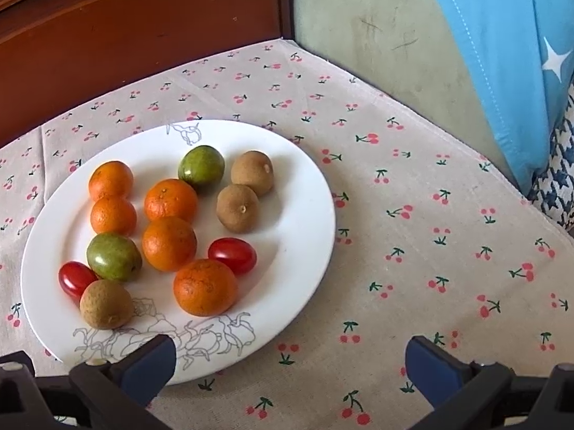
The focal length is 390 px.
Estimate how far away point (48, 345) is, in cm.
17.4
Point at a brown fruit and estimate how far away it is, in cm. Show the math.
Pixel: (236, 208)
Opposite edges: (216, 207), (258, 210)
Size in the image = sqrt((258 - 216)**2 + (210 - 207)**2) = 42 px
Actual size ~ 2.4 cm
Distance from the camera = focal length * actual size / size in the image = 390 * 2.4 / 42 = 22.3 cm
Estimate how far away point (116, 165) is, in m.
0.235
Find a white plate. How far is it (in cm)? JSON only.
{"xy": [294, 236], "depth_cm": 21.8}
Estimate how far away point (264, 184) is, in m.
0.230
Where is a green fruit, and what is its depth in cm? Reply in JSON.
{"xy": [112, 255], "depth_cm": 19.4}
